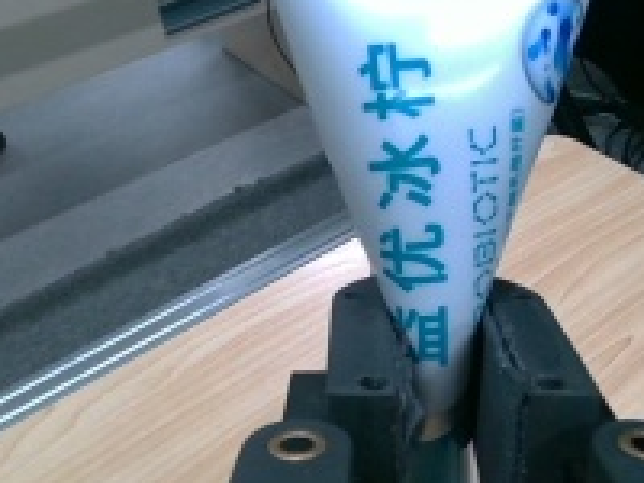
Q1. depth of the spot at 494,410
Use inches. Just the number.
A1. 3.3

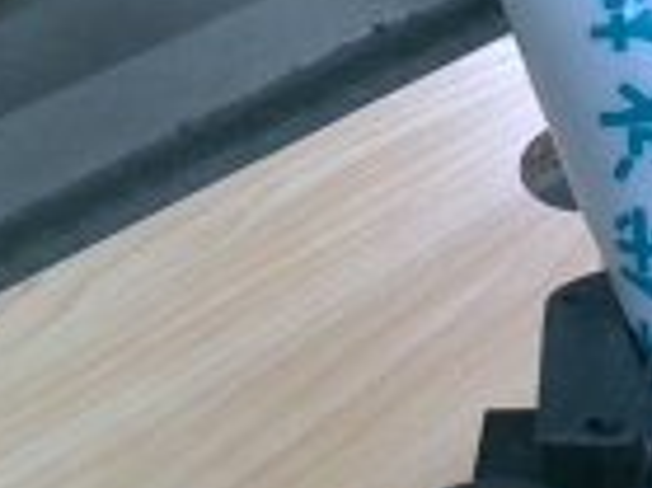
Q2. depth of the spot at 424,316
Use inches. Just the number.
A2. 12.9

